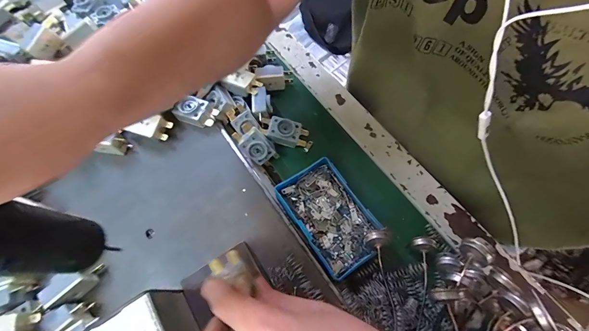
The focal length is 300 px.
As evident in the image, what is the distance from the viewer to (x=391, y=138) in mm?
365

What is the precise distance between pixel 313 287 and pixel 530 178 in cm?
22.0

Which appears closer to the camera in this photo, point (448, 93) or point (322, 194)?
point (448, 93)

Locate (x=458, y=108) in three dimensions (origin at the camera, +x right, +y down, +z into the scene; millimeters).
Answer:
(157, -54, 288)

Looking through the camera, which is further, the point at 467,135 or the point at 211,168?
the point at 211,168

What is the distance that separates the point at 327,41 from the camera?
679mm

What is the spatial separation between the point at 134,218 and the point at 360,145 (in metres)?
0.266

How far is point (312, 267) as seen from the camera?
286mm

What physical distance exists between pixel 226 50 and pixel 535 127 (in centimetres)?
24.4

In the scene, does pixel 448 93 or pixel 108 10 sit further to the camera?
pixel 108 10

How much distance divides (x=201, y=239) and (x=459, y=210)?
27.3 centimetres

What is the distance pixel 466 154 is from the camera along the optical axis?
1.000 feet

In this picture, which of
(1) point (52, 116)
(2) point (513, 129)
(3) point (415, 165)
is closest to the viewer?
(1) point (52, 116)

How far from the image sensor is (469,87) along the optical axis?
270 millimetres

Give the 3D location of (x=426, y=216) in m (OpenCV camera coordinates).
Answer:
(0.143, 0.055, 0.326)

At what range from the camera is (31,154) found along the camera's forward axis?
110 mm

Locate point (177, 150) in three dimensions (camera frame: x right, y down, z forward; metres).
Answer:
(-0.133, -0.017, 0.342)

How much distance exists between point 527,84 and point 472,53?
0.169 feet

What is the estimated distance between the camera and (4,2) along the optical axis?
1.313ft

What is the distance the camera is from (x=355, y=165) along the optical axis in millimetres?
353

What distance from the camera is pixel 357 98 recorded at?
385 mm

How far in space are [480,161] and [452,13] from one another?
142 millimetres

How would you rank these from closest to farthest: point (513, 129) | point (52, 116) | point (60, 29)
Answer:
point (52, 116)
point (513, 129)
point (60, 29)
